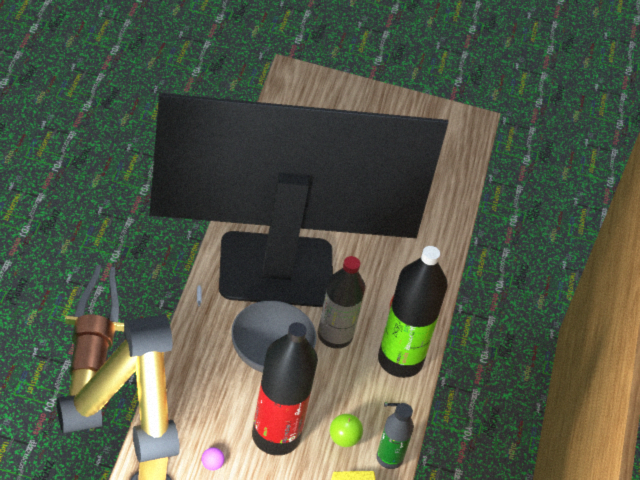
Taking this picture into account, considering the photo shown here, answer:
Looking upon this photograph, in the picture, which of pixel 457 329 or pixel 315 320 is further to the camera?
pixel 457 329

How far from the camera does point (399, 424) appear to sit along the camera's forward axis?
9.041 ft

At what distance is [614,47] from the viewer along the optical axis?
470.3 centimetres

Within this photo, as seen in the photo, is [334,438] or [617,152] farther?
[617,152]

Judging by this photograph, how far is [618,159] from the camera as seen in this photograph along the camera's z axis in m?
4.397

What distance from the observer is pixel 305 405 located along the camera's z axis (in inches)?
108.10

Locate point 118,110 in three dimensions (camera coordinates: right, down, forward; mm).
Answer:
(-537, -345, 4262)

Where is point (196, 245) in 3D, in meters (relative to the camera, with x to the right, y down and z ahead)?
(-0.308, 0.014, 3.993)

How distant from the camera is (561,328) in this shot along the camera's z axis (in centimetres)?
393.2

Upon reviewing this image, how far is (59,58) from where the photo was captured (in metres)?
4.361

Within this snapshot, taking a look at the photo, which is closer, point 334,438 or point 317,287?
point 334,438

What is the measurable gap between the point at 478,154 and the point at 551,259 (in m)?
0.810

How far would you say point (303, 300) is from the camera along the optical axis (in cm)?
305.5

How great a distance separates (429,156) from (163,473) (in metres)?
0.734

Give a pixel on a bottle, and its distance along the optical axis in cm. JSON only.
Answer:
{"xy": [396, 437], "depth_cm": 277.0}

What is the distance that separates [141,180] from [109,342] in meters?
1.414

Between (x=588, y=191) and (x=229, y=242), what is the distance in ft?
4.875

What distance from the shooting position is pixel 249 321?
2984mm
